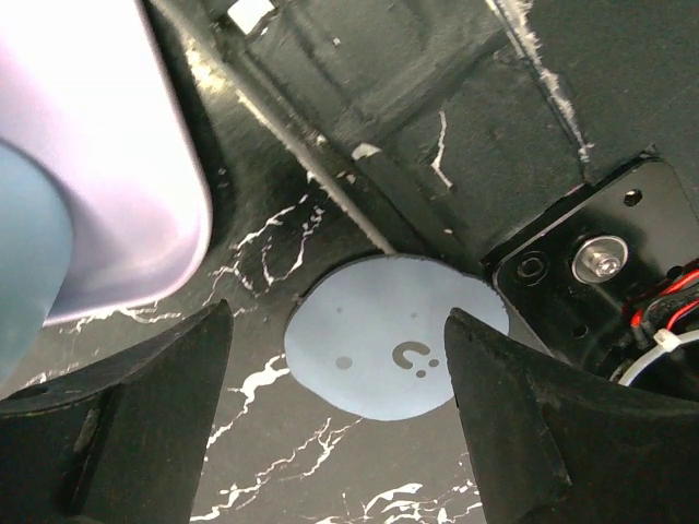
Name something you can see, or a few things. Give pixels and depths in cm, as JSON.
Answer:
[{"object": "blue coaster", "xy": [393, 349], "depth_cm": 17.6}]

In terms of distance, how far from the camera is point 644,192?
0.492 feet

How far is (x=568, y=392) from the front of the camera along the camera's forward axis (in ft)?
0.25

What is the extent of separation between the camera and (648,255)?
16.3 centimetres

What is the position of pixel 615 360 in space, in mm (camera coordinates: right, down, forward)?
(112, 39, 174)

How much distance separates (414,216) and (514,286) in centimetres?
5.0

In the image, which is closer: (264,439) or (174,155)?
(174,155)

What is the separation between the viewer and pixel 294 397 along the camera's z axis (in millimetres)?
189

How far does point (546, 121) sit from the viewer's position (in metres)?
0.14

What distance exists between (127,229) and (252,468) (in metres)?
0.13

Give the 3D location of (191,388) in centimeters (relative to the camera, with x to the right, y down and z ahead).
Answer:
(-3.9, 3.2, 11.2)

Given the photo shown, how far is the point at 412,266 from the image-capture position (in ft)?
0.52

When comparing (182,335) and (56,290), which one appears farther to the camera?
(56,290)

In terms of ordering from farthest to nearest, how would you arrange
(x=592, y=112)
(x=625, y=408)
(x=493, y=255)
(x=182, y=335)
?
(x=493, y=255) > (x=592, y=112) > (x=182, y=335) > (x=625, y=408)

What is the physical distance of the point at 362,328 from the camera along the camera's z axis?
0.17 m

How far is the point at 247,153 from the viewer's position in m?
0.14

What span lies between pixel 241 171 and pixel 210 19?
45mm

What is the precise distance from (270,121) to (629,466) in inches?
4.92
